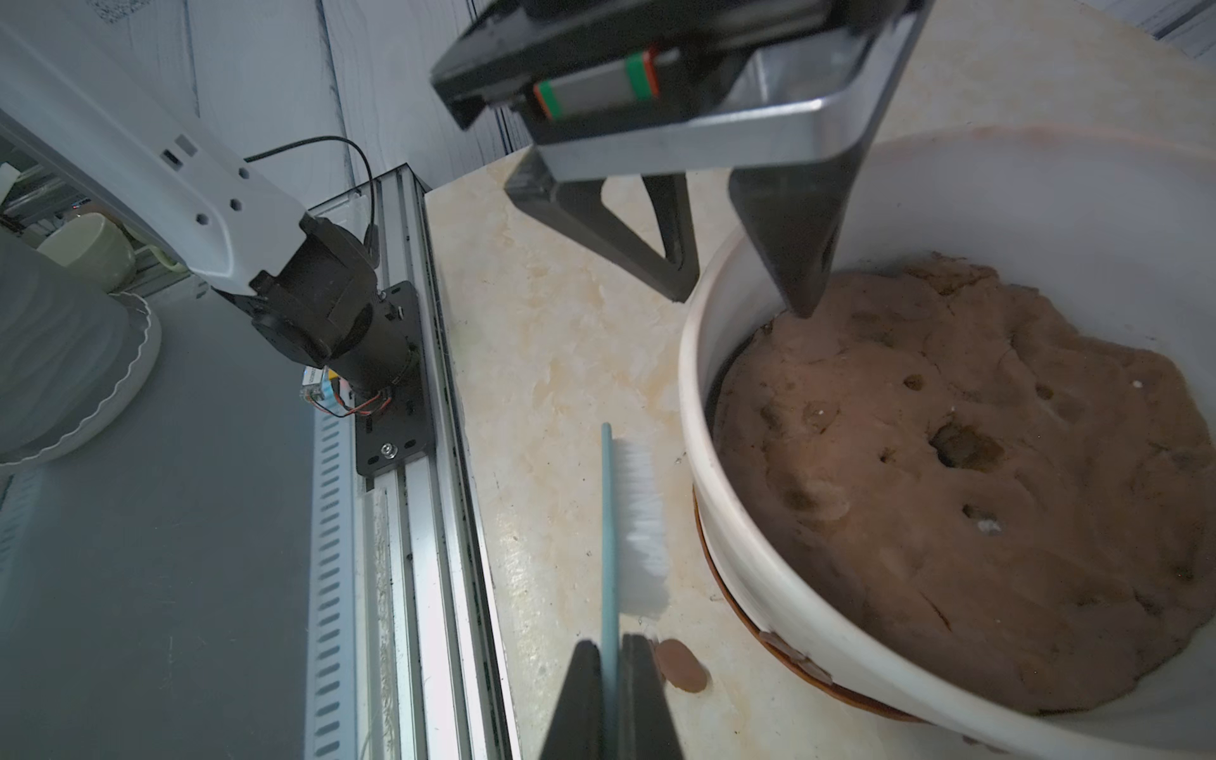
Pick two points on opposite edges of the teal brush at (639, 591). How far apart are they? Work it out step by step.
True span ≈ 1.6 cm
Edges: (601, 591), (666, 591)
Span in pixels = 666 - 601 = 65 px
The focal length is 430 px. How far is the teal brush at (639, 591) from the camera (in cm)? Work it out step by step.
Distance from the camera = focal length · true span / span in pixels = 430 · 1.6 / 65 = 10.6 cm
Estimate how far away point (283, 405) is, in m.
0.432
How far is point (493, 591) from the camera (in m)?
0.307
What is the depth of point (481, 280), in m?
0.445
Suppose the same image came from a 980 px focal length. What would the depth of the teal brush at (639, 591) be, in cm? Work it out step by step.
Distance from the camera = focal length · true span / span in pixels = 980 · 1.6 / 65 = 24.1 cm
